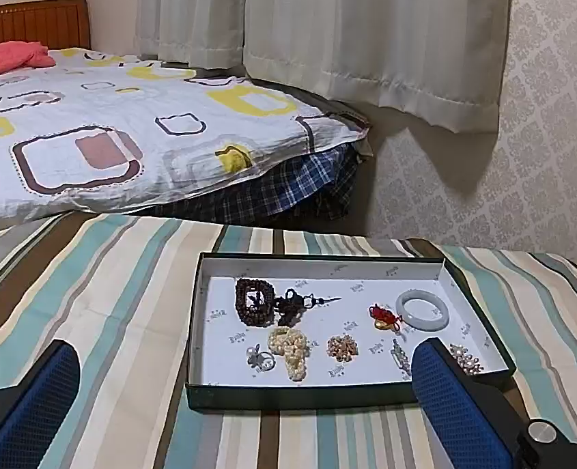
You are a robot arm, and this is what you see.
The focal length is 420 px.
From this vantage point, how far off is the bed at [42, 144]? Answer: Roughly 74.7 centimeters
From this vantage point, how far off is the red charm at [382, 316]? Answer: Roughly 47.5 centimeters
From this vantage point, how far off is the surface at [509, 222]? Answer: Roughly 97.9 centimeters
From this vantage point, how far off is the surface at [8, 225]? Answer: Roughly 57.9 centimeters
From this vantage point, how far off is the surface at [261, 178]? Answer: Roughly 101.0 centimeters
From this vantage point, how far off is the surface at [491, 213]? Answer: Roughly 100.8 centimeters
